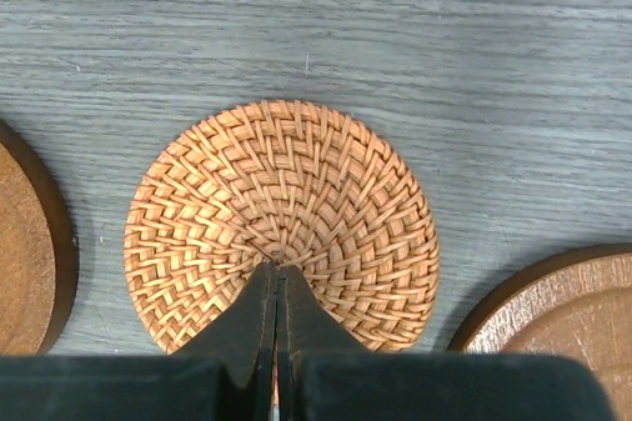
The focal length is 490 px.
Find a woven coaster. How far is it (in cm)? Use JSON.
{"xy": [281, 181], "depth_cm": 14.6}
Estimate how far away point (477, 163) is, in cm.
14.4
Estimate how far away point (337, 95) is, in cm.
14.6
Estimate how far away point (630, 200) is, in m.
0.14
